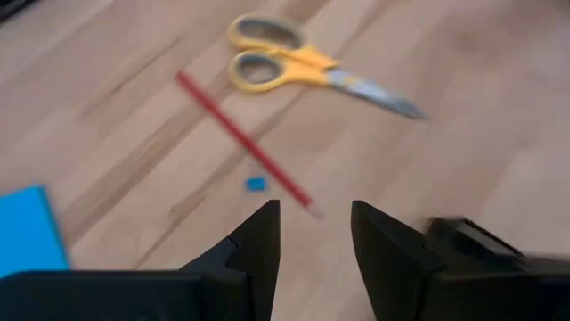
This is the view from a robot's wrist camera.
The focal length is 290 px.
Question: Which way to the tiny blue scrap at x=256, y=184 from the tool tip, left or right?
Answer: Left

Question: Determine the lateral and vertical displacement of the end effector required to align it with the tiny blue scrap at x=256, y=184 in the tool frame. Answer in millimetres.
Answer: Left by 36 millimetres; down by 44 millimetres

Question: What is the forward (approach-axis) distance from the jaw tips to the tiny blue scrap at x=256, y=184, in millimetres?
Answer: 118 millimetres

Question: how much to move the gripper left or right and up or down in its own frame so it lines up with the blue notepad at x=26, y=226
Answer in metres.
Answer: Left by 0.197 metres; down by 0.060 metres

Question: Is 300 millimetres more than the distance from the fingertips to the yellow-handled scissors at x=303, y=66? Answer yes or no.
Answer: Yes

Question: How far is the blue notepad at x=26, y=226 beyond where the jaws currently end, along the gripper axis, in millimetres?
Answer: 79 millimetres

